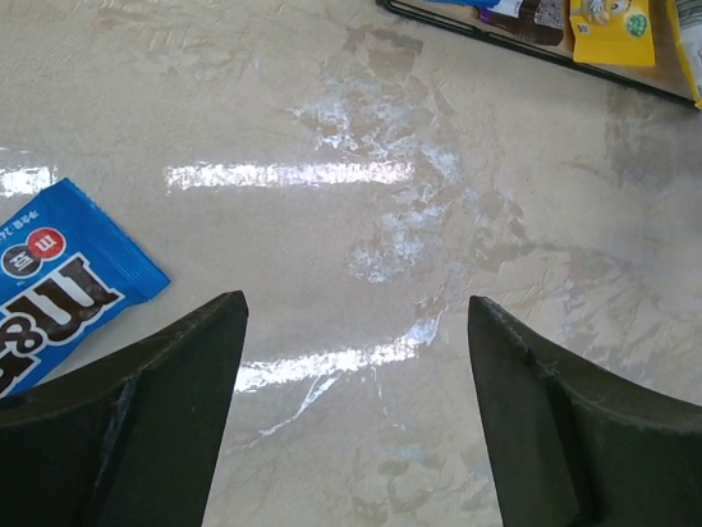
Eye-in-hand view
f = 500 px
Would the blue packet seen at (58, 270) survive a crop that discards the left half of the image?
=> no
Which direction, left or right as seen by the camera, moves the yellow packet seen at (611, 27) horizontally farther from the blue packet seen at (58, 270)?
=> right
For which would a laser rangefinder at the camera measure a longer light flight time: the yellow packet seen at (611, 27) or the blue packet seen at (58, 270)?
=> the yellow packet
